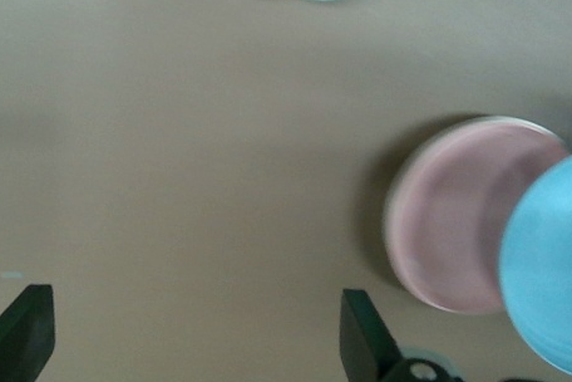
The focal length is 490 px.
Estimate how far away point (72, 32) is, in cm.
43.1
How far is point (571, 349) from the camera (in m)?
0.445
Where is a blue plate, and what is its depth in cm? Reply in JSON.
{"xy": [563, 251], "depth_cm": 43.5}
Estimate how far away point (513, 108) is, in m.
0.473
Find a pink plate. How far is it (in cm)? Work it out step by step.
Position in the image: (454, 195)
Edge pixels: (424, 300), (502, 117)
Apparent size = √((502 − 424)² + (300 − 117)²) = 199 px
Real size ≈ 19.1 cm
Depth = focal length × real size / apparent size = 490 × 19.1 / 199 = 47.0 cm
